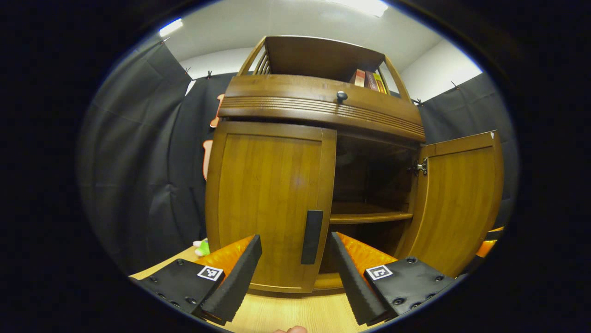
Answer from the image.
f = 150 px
The distance between the lens and the spot at pixel (210, 259) is 3.2in.
The distance between the camera and the spot at pixel (273, 231) comes out to 11.4in.
The actual distance between the spot at pixel (307, 167) and the spot at pixel (210, 259) is close to 10.1in.
In this image, the depth of the spot at pixel (204, 237) is roughly 32.7in.
The image puts the spot at pixel (198, 226) at a depth of 32.4in.
